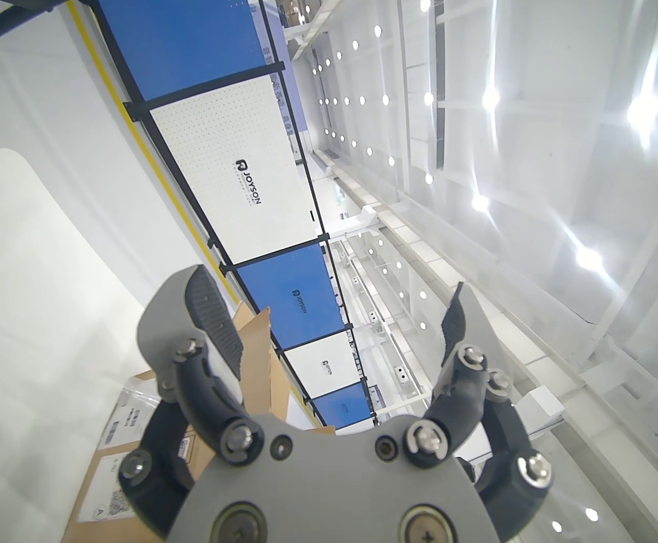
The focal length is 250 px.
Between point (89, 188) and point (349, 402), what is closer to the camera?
point (89, 188)

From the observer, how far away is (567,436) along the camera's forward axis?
13.404ft

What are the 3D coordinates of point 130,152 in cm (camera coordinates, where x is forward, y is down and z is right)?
(166.3, -81.8, -136.8)

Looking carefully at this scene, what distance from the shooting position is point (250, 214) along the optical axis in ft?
8.024

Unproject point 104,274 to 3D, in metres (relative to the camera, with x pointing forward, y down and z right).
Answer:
(0.421, 0.005, -0.391)

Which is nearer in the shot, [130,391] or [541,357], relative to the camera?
[130,391]

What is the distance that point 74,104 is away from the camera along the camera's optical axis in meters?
1.241

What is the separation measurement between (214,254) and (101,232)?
136.6cm

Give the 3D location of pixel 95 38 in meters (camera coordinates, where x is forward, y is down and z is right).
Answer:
(1.486, -1.548, -1.564)

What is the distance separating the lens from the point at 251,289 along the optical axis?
2.937m

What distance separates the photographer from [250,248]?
264.9 centimetres

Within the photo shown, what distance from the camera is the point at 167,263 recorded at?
1.730 metres

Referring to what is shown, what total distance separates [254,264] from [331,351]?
6.020 feet

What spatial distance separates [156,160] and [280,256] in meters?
1.390

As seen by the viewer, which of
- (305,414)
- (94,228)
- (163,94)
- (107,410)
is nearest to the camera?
(107,410)

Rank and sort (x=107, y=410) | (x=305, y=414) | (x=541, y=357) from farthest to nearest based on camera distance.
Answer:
(x=541, y=357)
(x=305, y=414)
(x=107, y=410)

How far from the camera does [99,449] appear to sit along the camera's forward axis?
0.307m

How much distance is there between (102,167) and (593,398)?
7534 millimetres

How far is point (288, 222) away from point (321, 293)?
104.8cm

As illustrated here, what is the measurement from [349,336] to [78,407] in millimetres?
3492

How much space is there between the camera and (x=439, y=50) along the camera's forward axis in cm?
470.0

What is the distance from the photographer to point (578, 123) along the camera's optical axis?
3.050 metres

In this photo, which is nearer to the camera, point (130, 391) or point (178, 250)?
point (130, 391)
